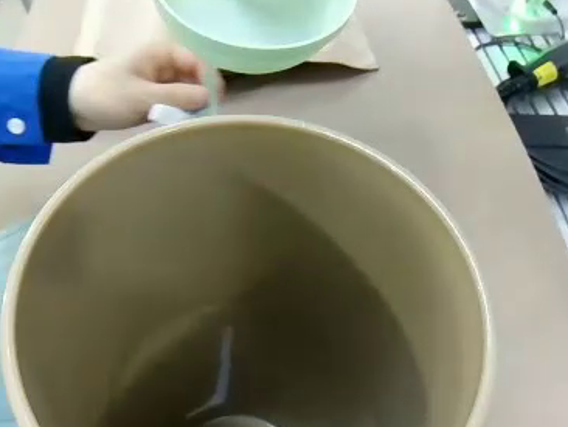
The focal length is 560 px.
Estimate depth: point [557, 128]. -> approximately 70.5 cm
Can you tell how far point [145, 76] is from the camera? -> approximately 40.6 cm
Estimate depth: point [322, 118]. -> approximately 57.4 cm
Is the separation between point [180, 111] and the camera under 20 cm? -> no
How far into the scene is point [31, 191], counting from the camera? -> approximately 56.5 cm
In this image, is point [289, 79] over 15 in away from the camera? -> yes
